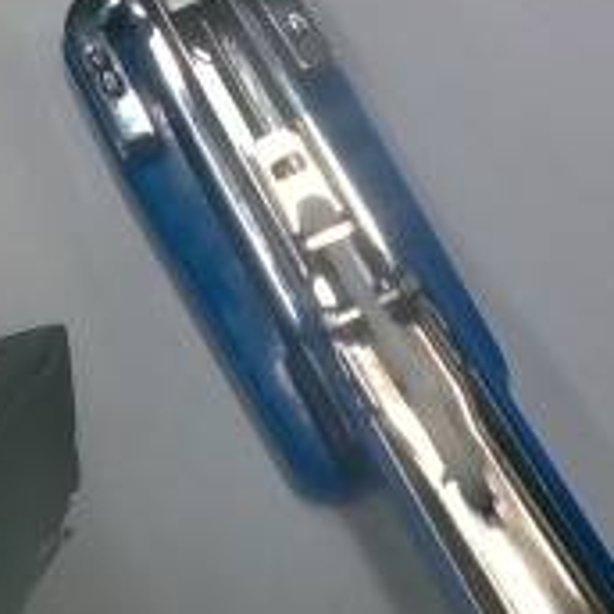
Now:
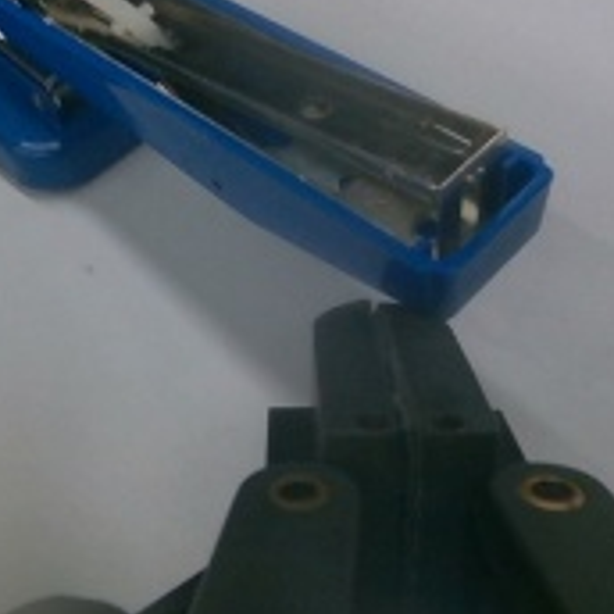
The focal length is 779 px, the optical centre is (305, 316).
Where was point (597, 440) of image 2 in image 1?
out of view
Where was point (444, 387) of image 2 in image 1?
on the gripper
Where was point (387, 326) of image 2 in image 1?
out of view
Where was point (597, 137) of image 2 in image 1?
out of view
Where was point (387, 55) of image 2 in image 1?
out of view
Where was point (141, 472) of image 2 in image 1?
out of view
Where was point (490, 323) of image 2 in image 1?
out of view
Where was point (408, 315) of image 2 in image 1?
out of view
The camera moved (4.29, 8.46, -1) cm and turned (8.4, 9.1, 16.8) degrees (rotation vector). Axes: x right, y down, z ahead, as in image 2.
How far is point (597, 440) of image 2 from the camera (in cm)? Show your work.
Same point in image 1: out of view, so can't triangulate
Depth ≈ 13.3 cm
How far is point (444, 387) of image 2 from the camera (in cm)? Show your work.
Same point in image 1: it moves with the camera, so can't triangulate
Depth ≈ 8.3 cm
